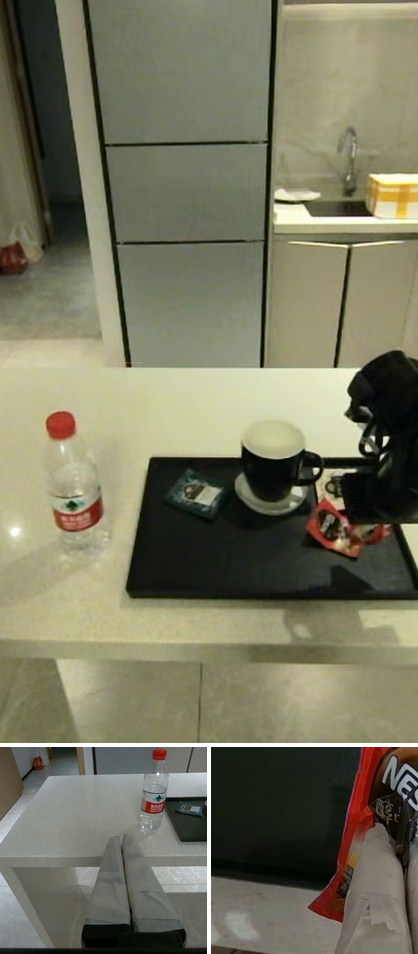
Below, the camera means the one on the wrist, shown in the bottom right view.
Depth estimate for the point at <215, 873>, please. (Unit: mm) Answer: 222
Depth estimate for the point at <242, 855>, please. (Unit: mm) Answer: 222
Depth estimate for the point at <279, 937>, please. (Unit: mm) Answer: 230
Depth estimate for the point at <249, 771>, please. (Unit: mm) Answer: 211
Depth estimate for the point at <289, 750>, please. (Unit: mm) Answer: 204
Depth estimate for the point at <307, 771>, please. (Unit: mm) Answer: 204
